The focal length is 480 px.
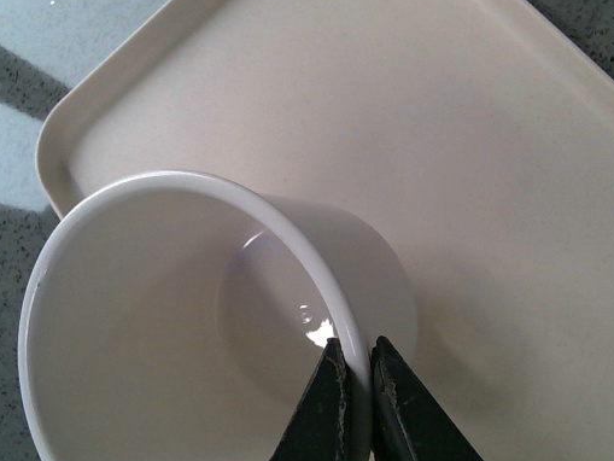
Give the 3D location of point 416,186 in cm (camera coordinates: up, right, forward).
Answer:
(1.9, 4.7, 20.5)

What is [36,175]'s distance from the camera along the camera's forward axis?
0.829ft

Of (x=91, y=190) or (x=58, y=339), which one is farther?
(x=91, y=190)

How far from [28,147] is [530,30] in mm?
250

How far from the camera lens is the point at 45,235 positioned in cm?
24.5

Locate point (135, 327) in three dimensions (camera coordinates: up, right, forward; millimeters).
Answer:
(-31, -54, 151)

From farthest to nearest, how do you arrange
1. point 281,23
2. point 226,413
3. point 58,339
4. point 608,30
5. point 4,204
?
1. point 4,204
2. point 281,23
3. point 608,30
4. point 226,413
5. point 58,339

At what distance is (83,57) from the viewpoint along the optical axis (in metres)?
0.257

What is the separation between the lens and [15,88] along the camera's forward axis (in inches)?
10.38

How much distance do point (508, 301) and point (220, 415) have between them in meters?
0.119

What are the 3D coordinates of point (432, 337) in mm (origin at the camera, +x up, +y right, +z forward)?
(-44, 51, 193)

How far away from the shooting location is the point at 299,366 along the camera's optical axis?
18.0cm

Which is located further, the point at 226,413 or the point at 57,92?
the point at 57,92

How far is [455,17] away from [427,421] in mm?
192

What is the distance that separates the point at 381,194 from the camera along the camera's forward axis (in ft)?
0.681

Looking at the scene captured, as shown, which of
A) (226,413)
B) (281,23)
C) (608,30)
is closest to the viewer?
(226,413)

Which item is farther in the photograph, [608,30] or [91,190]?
[91,190]

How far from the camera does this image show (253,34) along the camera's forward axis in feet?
0.767

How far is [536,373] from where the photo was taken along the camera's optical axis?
18.2cm

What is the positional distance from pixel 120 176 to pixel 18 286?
0.077 metres

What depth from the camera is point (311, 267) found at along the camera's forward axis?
0.290 feet

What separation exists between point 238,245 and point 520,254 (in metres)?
0.112

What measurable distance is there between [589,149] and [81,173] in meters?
0.232
